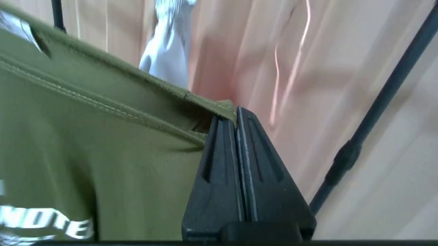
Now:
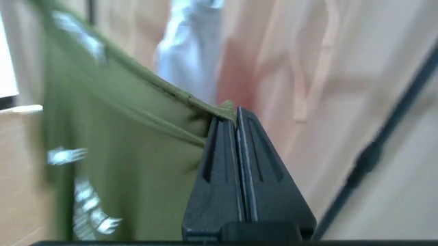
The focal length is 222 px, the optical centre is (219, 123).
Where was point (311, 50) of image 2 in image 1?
[291, 45]
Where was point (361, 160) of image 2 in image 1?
[339, 158]
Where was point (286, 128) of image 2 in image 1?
[268, 123]
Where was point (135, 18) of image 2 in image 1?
[109, 11]
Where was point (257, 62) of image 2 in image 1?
[238, 56]
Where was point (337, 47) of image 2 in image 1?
[317, 41]
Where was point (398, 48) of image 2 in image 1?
[376, 42]
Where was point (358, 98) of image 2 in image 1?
[339, 92]
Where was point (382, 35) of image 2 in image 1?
[361, 29]
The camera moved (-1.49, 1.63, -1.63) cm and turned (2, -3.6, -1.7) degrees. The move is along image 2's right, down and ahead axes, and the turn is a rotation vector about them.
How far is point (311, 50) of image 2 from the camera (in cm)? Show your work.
Same point in image 1: (291, 45)
Lens distortion: small
Corrected for the turn = (291, 45) rotated by (-2, 3.6, 1.7) degrees = (308, 54)
Disparity in y = 54 − 50 = 4 px, too small to triangulate
Depth by eye ≈ 65.7 cm
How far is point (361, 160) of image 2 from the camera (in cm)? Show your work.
Same point in image 1: (339, 158)
Lens distortion: small
Corrected for the turn = (339, 158) rotated by (-2, 3.6, 1.7) degrees = (357, 171)
Disparity in y = 171 − 160 = 11 px
Pixels from centre = 171 − 123 = 48 px
Depth = (focal length × move down − pixels from centre × move ahead) ÷ disparity = (222 × 1.63 − 48 × (-1.63)) ÷ 11 = (361.86 − (-78.24)) ÷ 11 = 440.1 ÷ 11 = 40.0 cm
